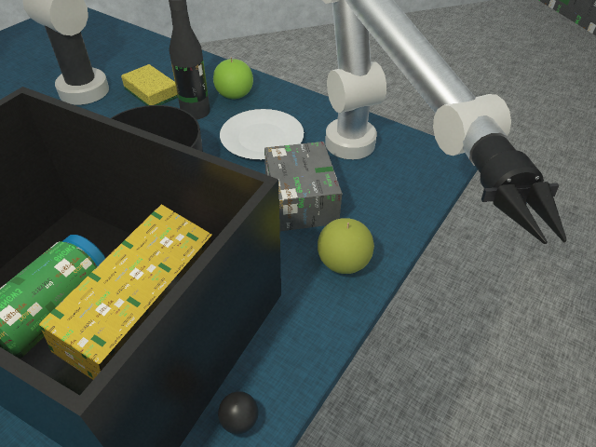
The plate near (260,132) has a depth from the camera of 97.0 cm.
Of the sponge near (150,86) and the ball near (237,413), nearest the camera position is the ball.
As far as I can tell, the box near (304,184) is 76.8 cm from the camera.
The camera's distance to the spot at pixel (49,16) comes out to 89.2 cm.
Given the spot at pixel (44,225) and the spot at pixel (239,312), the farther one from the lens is the spot at pixel (44,225).
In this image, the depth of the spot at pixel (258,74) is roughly 113.0 cm.
